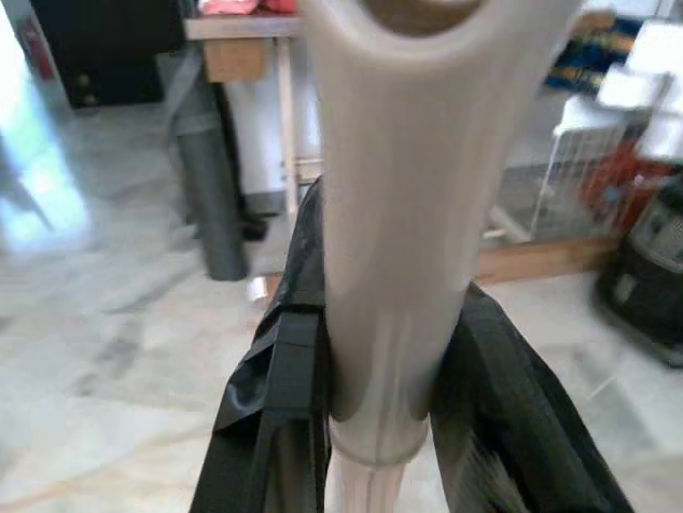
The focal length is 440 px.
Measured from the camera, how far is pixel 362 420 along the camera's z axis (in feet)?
0.270

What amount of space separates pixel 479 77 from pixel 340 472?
0.284ft

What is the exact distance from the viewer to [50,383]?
95.7 cm

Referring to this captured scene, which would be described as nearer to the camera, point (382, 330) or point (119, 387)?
point (382, 330)

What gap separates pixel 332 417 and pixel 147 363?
40.61 inches

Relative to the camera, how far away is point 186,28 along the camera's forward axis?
85.7cm

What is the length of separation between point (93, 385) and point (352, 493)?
1.032 metres

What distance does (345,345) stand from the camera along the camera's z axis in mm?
70

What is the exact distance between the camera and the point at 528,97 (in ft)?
0.198

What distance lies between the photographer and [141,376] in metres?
0.970

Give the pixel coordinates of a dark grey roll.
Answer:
[206, 192]

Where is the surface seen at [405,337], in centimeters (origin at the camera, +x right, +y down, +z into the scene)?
(1.0, 1.2, 6.5)

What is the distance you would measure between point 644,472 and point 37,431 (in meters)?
1.175

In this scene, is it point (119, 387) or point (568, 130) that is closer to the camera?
point (119, 387)

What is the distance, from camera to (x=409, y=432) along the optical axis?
0.282ft

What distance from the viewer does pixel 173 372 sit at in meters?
0.976

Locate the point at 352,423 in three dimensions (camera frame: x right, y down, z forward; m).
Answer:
(0.002, 0.032, 0.084)

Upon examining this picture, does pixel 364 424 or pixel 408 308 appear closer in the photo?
pixel 408 308
